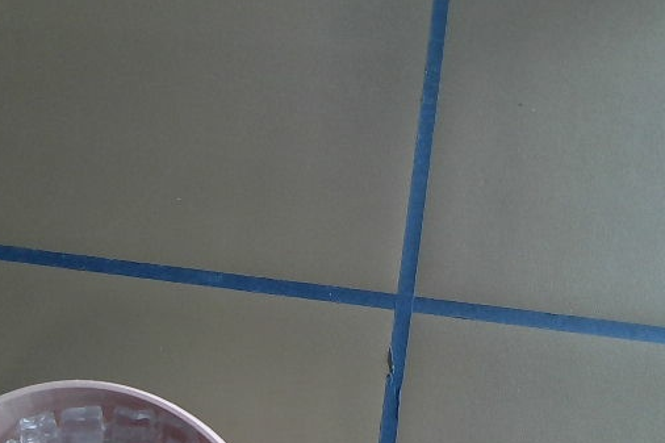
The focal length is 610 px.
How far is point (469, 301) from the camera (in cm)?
37.8
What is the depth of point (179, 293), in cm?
39.2
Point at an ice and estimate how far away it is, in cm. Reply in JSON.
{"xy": [38, 430], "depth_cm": 33.3}
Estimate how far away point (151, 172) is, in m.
0.40
